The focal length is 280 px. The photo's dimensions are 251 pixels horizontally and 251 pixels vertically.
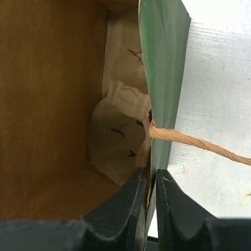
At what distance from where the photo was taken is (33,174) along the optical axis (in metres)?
0.262

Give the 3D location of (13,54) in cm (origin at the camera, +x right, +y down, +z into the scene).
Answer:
(-8.0, -5.0, 21.3)

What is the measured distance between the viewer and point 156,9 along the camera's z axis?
0.432 ft

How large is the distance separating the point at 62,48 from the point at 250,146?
27.0 cm

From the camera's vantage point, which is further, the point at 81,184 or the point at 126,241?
the point at 81,184

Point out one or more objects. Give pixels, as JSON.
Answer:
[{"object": "twine handle", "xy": [236, 159]}]

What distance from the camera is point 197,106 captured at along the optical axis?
1.238 feet

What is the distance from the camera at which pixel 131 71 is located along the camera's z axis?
14.35 inches

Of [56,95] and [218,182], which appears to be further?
[218,182]

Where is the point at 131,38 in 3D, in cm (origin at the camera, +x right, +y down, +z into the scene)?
(0.8, -10.7, 35.5)

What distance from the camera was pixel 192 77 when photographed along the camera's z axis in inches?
14.54

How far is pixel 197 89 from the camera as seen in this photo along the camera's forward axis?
0.371 meters

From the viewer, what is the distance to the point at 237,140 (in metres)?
0.374

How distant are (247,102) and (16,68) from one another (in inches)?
10.98

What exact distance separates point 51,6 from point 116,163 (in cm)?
21.1

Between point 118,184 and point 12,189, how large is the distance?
16.2cm

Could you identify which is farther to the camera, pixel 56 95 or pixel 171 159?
pixel 171 159

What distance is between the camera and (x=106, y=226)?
74mm
